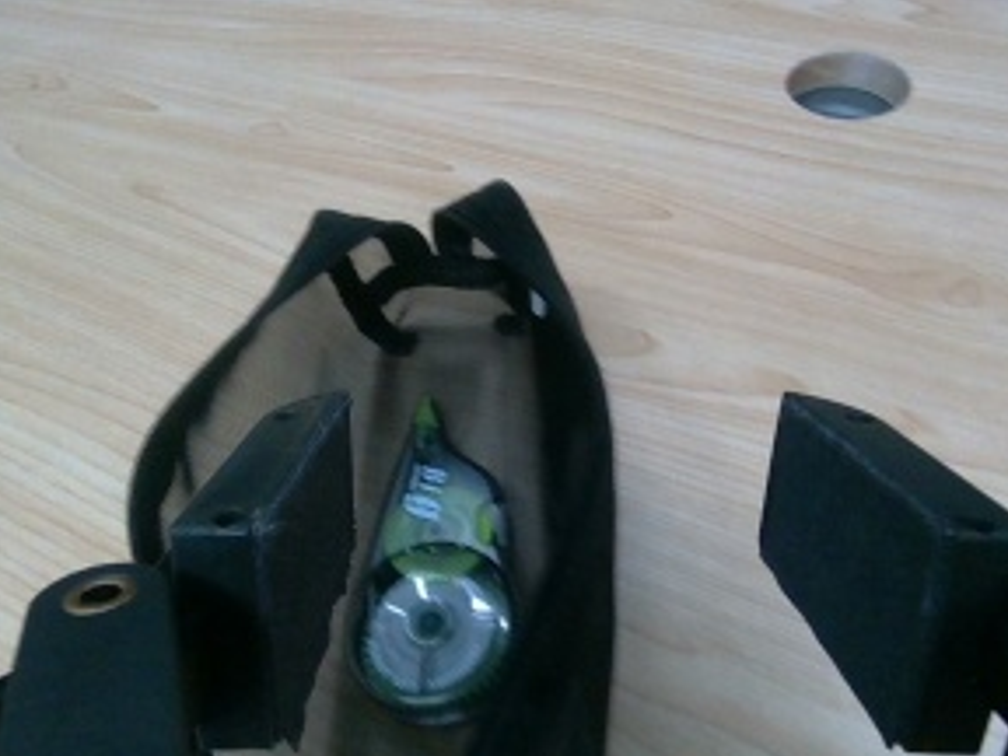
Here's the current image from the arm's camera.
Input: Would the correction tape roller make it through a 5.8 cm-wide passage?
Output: yes
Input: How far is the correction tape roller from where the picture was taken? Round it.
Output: Close to 21 cm.
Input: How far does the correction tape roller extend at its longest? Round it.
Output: I'd put the correction tape roller at 8 cm.
